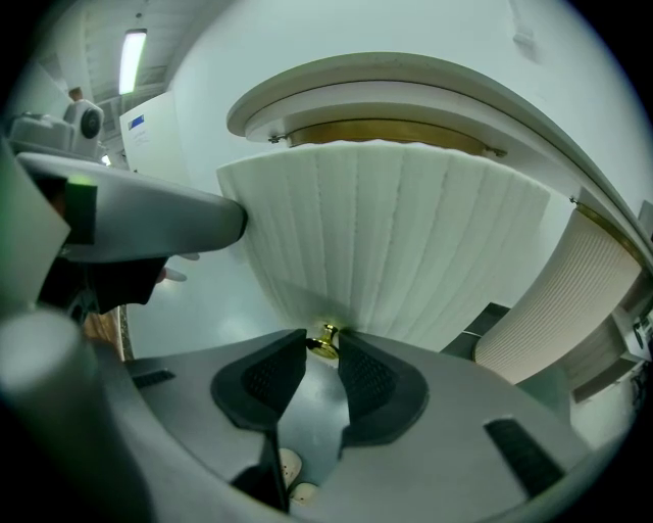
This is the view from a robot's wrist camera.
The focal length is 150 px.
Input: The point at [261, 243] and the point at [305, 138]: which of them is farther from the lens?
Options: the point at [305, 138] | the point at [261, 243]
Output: the point at [305, 138]
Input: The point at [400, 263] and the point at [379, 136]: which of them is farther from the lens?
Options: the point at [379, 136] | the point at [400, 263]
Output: the point at [379, 136]
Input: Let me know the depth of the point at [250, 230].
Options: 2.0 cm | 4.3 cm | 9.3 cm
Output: 9.3 cm
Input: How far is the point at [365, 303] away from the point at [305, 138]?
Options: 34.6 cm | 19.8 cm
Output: 19.8 cm
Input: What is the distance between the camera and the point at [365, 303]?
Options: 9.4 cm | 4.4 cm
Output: 9.4 cm
